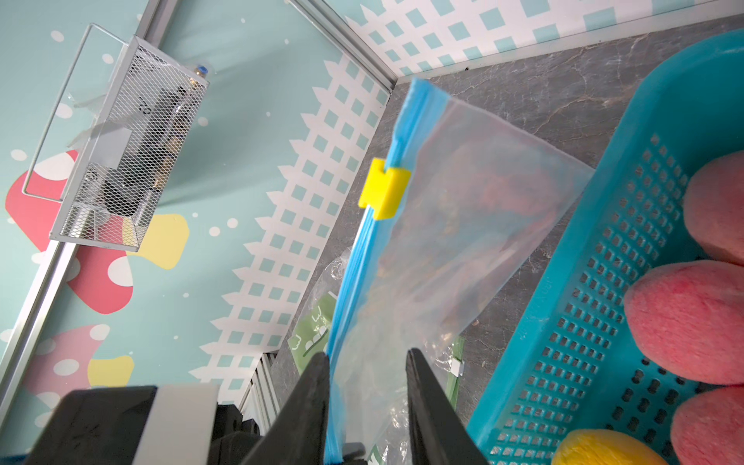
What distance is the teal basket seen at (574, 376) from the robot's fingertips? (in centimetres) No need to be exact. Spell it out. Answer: Nineteen centimetres
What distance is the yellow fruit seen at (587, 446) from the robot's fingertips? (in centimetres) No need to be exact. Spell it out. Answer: Eighteen centimetres
